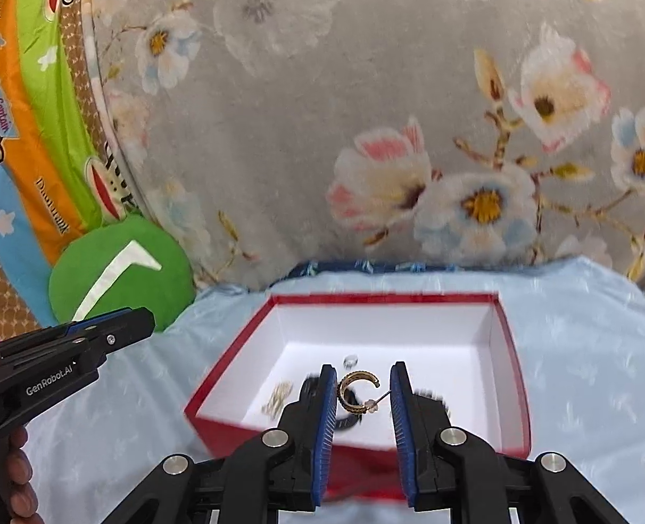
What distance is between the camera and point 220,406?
1.145ft

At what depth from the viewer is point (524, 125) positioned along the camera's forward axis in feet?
1.285

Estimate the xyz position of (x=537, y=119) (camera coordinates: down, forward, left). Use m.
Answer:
(-0.221, 0.380, -0.306)

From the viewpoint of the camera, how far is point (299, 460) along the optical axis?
0.068 metres

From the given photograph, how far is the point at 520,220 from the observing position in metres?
0.481

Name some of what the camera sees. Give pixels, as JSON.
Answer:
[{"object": "small ring", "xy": [350, 360]}]

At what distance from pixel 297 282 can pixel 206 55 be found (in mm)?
451

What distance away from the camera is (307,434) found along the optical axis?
3.03 inches

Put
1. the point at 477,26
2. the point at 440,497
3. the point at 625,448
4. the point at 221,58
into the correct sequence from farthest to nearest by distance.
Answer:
the point at 221,58
the point at 477,26
the point at 625,448
the point at 440,497

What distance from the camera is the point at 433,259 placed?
57.7cm

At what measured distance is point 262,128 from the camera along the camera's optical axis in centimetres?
51.4

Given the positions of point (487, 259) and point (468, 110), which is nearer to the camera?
point (468, 110)

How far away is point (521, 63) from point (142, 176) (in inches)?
29.43

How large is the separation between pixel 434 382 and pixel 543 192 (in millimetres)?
351

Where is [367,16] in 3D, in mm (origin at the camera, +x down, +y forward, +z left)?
(-349, 368, -49)

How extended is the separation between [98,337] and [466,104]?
1.621 ft

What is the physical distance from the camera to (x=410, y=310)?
1.426 feet

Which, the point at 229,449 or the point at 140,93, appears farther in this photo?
the point at 140,93
